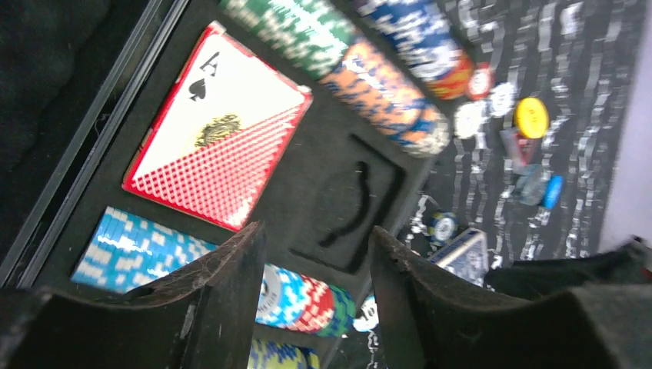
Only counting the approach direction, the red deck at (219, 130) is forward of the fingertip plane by 2.0 in.
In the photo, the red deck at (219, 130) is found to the left of the gripper.
